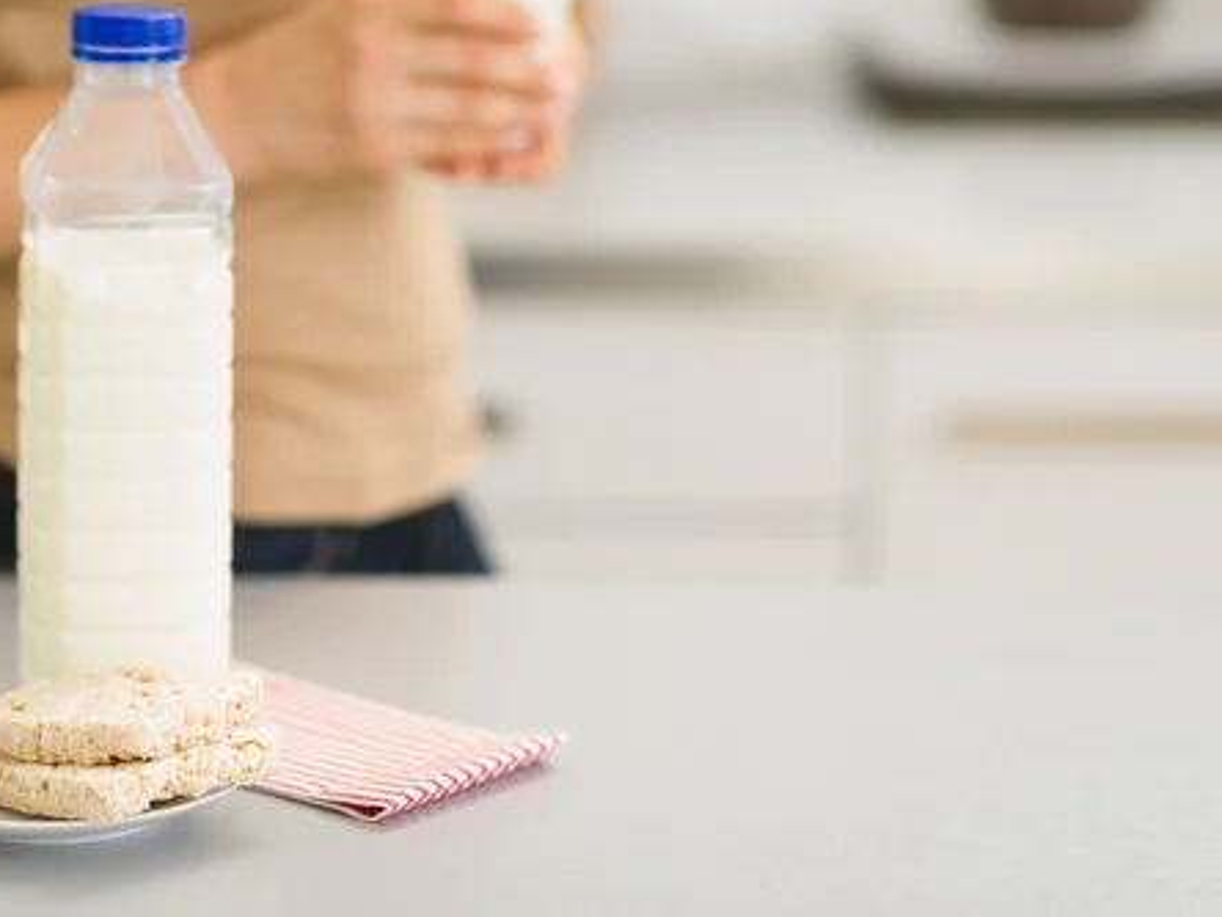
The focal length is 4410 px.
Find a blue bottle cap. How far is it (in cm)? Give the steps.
Location: (127, 34)
Edges: (70, 34), (183, 34)
Size in the image = 183 - 70 = 113 px
True size ~ 4.3 cm
Distance = focal length * true size / size in the image = 4410 * 4.3 / 113 = 167.8 cm
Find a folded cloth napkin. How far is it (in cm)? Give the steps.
Location: (378, 753)
Edges: (276, 742), (543, 758)
Size in the image = sqrt((543 - 276)**2 + (758 - 742)**2) = 267 px
True size ~ 10.5 cm
Distance = focal length * true size / size in the image = 4410 * 10.5 / 267 = 173.4 cm
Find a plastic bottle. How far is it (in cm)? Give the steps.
Location: (127, 364)
Edges: (127, 6), (127, 667)
Size in the image = 667 - 6 = 661 px
True size ~ 26.0 cm
Distance = focal length * true size / size in the image = 4410 * 26.0 / 661 = 173.5 cm
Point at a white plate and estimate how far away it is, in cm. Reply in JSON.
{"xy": [15, 821], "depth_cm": 160.8}
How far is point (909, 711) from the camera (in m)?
1.81
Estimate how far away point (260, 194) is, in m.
2.11
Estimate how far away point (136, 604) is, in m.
1.74
